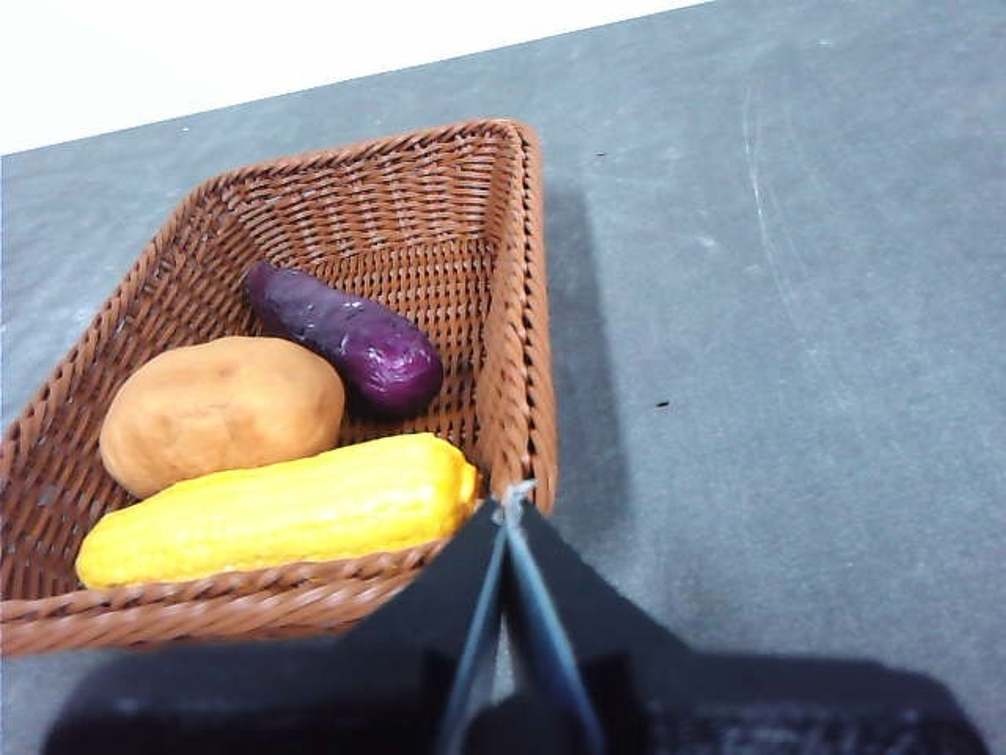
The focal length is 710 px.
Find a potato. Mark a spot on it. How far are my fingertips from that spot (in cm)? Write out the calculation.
Where the fingertips would meet: at (514, 512), depth ≈ 13.4 cm
Potato: at (236, 401), depth ≈ 23.5 cm
Ahead = object depth - fingertip depth = 23.5 - 13.4 = 10.1 cm
Right of the fingertips ≈ -9.2 cm
Down from the fingertips ≈ -1.7 cm
Total distance = √(ahead² + right² + down²) = √(10.1² + (-9.2)² + (-1.7)²) = 13.8 cm
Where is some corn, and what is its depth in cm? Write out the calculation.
Position in the image: (400, 491)
Opposite edges: (77, 558), (476, 476)
Span in the image = √((476 - 77)² + (558 - 476)²) = 407 px
Physical span ≈ 13.0 cm
Depth = focal length × physical span / span in the image = 710 × 13.0 / 407 = 22.7 cm
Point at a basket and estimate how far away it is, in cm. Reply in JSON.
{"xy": [420, 220], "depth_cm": 39.9}
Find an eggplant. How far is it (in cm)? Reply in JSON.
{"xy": [389, 365], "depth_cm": 26.9}
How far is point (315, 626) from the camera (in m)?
0.18
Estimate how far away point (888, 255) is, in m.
0.33
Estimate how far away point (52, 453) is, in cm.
25.6
